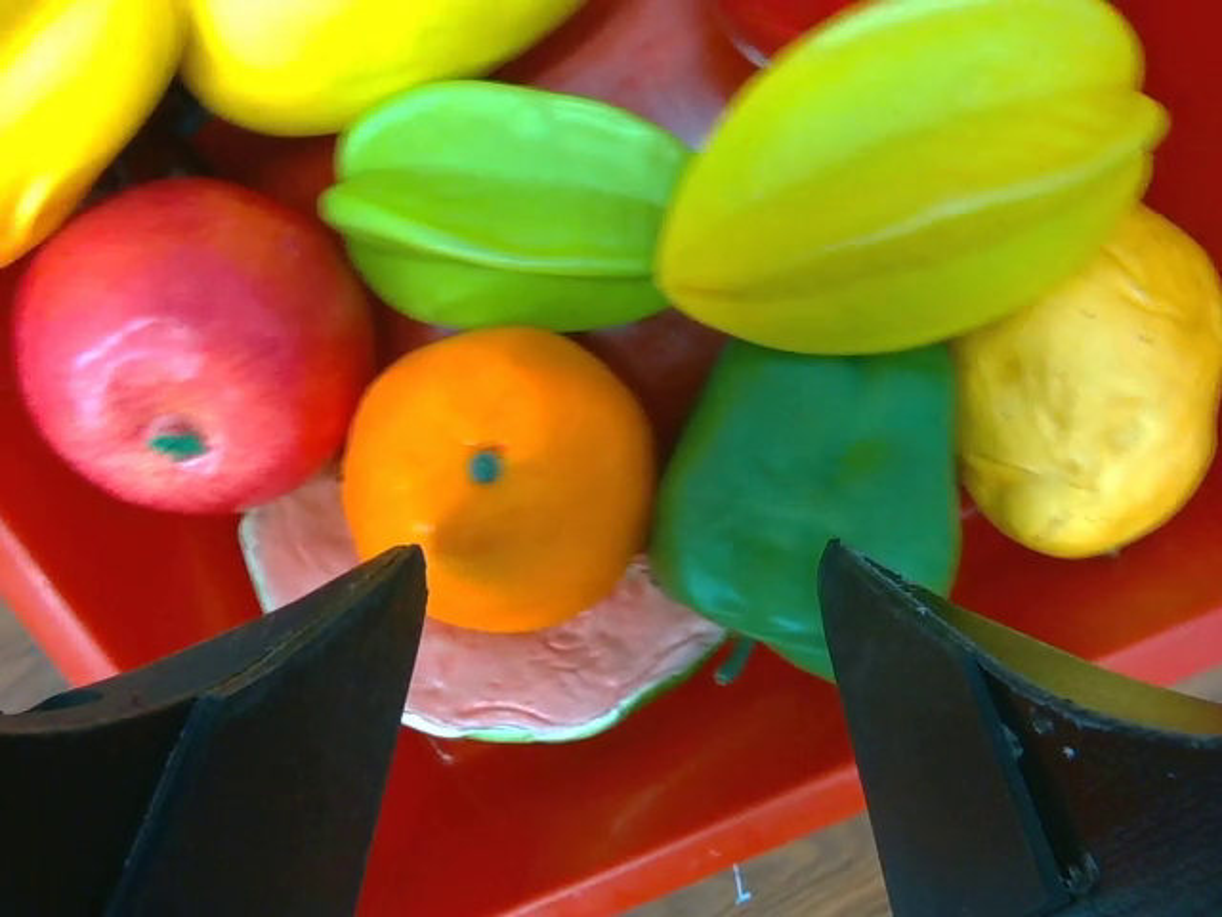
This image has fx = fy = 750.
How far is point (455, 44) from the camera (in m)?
0.164
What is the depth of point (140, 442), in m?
0.159
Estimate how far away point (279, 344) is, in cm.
16.2
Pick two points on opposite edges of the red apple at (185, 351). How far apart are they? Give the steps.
True size ≈ 7.6 cm
Edge pixels: (117, 498), (258, 195)
Apparent size = sqrt((258 - 117)^2 + (498 - 195)^2) = 334 px
